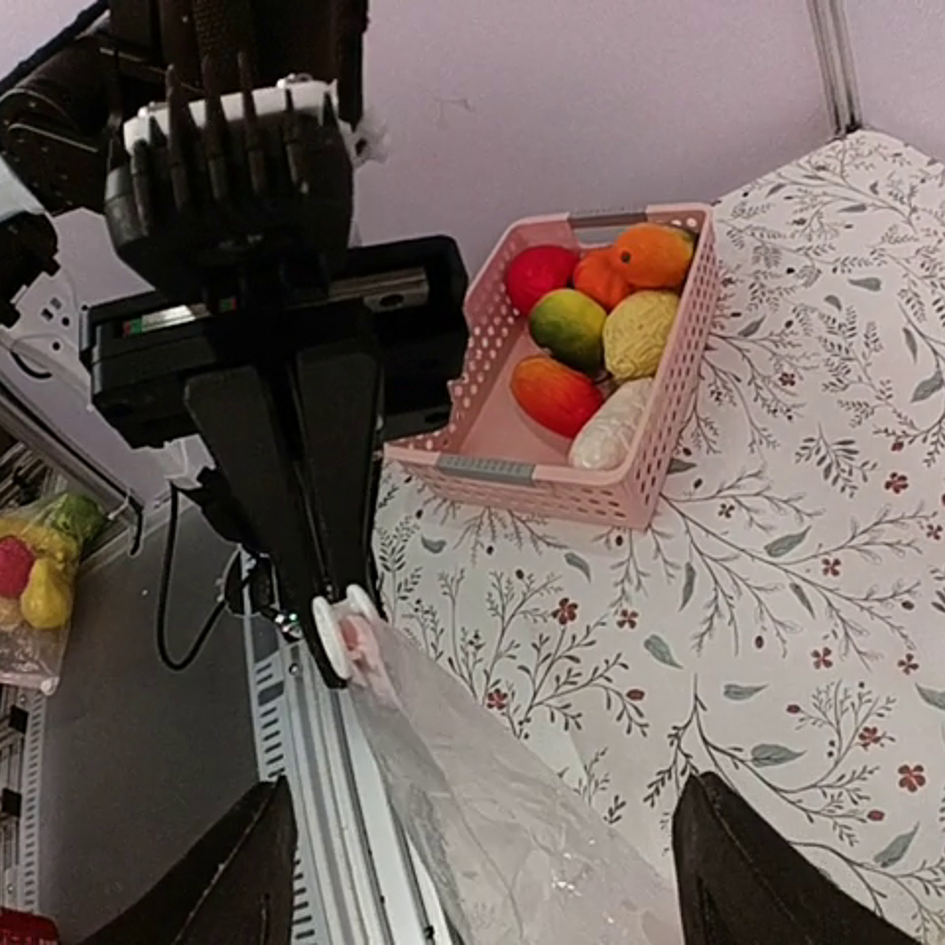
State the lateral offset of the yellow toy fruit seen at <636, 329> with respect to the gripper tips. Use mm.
124 millimetres to the right
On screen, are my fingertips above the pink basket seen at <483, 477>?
no
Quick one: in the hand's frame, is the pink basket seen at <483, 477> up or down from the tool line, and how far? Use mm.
116 millimetres down
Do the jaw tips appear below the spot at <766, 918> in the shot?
no
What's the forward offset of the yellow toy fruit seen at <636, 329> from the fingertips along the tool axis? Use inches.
17.0 inches
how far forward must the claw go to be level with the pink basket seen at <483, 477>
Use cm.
35.7 centimetres
